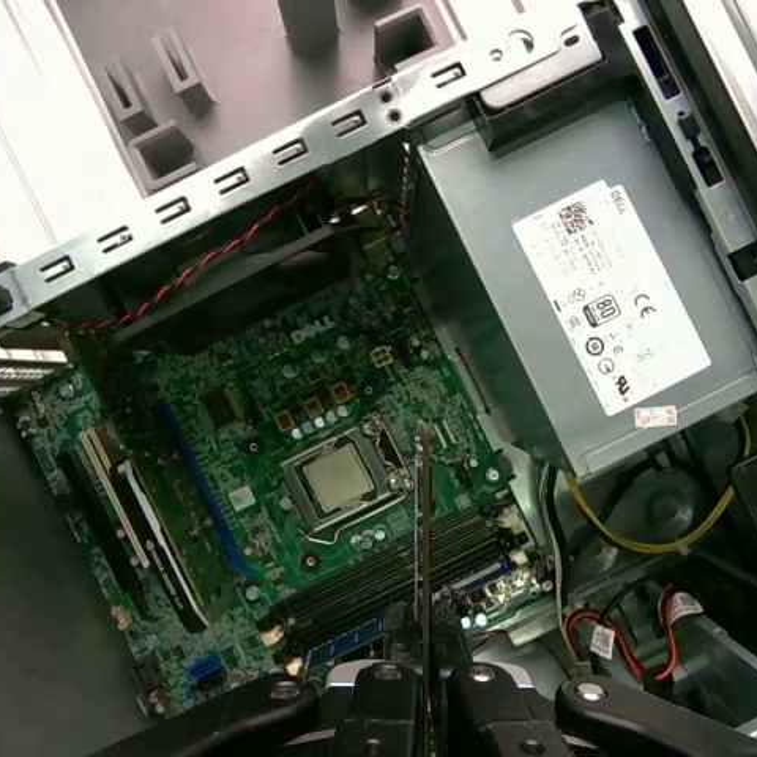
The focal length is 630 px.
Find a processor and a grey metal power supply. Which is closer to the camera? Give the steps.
Processor: pixel (339, 481), depth: about 36.1 cm
Grey metal power supply: pixel (590, 284), depth: about 22.4 cm
Compare the depths: 22.4 < 36.1
Answer: grey metal power supply
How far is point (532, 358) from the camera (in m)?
0.22
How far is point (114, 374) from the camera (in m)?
0.32
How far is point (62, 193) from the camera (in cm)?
37.9
